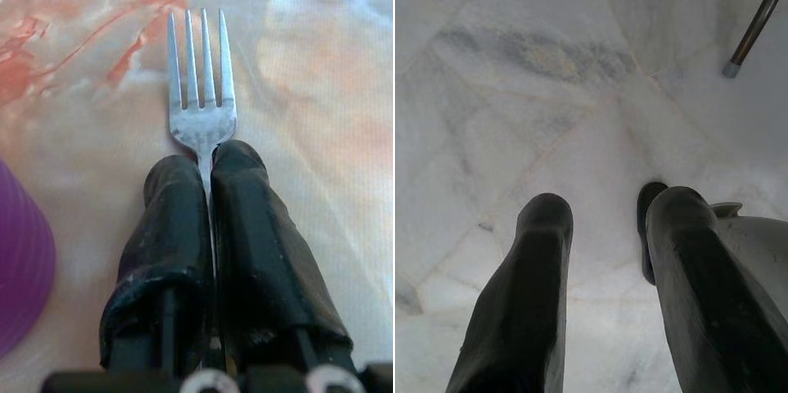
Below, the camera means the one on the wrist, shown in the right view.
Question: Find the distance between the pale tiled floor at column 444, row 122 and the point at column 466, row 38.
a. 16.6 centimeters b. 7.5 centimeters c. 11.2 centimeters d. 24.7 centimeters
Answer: a.

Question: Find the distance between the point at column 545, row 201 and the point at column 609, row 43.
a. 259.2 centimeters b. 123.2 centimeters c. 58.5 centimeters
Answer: c.

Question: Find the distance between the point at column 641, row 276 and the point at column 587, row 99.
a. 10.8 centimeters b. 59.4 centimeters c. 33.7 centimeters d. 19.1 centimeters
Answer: c.

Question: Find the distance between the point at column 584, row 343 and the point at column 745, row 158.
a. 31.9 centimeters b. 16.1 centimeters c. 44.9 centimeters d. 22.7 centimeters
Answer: c.

